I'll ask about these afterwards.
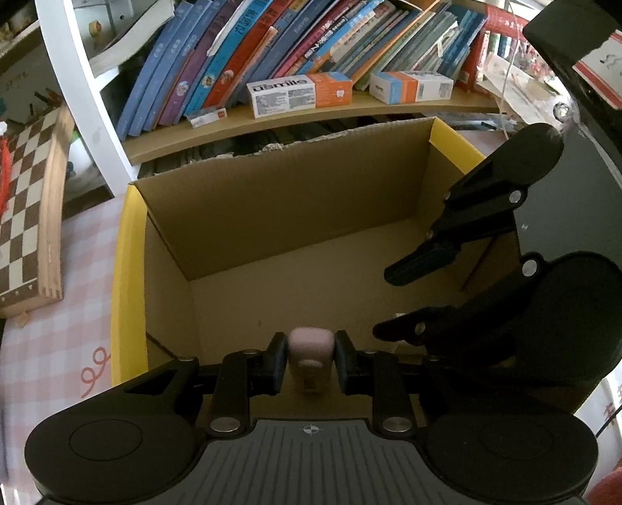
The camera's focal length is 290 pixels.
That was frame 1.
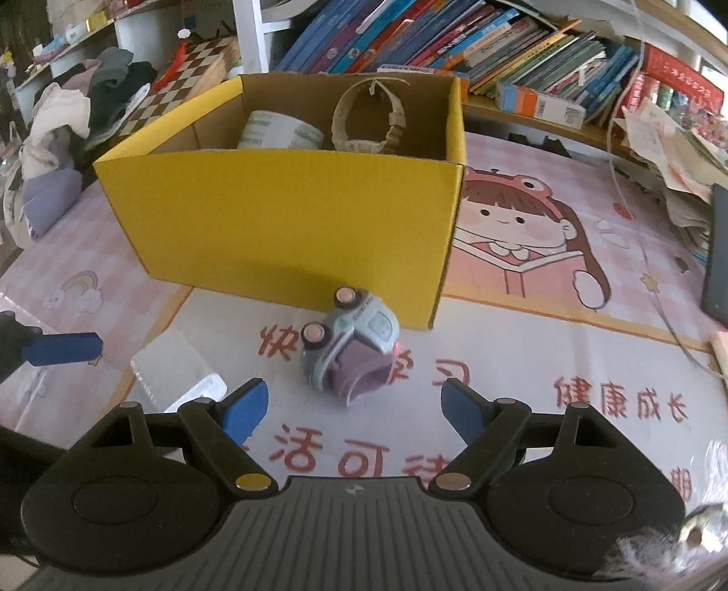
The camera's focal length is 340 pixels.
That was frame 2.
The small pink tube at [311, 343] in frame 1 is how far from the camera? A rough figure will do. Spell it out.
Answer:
thirteen centimetres
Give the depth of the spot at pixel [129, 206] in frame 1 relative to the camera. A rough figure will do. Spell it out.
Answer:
fifteen centimetres
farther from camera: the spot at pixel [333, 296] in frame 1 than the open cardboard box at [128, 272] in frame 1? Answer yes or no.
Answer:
yes
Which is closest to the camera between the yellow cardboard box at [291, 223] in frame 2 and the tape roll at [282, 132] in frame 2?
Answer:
the yellow cardboard box
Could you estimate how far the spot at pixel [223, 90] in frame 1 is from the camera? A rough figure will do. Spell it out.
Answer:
thirty-seven centimetres
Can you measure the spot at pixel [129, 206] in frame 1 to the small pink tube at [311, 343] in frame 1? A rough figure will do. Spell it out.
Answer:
thirteen centimetres
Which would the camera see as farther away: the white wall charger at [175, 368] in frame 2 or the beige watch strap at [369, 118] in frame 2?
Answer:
the beige watch strap
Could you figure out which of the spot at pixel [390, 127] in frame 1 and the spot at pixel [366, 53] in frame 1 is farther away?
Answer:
the spot at pixel [366, 53] in frame 1
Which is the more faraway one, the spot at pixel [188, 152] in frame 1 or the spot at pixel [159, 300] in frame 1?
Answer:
the spot at pixel [188, 152] in frame 1
